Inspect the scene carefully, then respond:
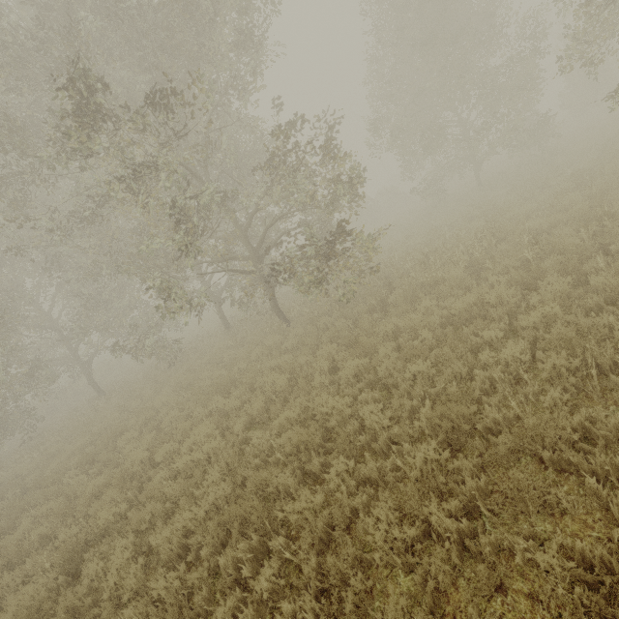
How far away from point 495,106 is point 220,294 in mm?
19834

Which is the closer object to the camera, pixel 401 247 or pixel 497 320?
pixel 497 320

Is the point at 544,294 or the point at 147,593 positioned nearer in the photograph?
the point at 147,593

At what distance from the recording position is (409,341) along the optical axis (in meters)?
7.12

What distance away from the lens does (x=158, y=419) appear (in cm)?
1108

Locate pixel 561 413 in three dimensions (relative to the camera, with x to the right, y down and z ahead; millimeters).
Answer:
(2978, 1229, 3658)

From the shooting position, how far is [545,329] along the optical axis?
5344mm

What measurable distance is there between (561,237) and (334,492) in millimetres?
8699

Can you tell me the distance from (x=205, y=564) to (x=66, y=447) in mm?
12771

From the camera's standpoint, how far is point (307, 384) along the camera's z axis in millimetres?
7762

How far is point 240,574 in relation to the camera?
14.0 feet

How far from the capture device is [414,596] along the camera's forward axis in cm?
319

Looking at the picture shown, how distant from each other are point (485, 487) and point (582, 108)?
3308 centimetres

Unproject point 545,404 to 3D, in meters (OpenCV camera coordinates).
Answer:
(3.10, 1.25, 4.05)

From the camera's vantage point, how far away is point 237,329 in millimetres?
17453

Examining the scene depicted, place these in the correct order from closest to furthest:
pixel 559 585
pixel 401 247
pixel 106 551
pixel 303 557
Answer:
pixel 559 585
pixel 303 557
pixel 106 551
pixel 401 247

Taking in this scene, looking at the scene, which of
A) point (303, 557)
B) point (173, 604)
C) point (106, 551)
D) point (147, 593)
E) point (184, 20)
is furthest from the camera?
point (184, 20)

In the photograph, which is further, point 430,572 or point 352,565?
point 352,565

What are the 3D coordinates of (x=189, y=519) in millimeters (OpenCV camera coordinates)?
(-2029, 3544, 5215)

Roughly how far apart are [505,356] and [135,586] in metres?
6.66

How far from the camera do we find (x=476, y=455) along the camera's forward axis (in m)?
4.24

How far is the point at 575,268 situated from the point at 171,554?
913cm

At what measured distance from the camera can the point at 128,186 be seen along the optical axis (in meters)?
7.16
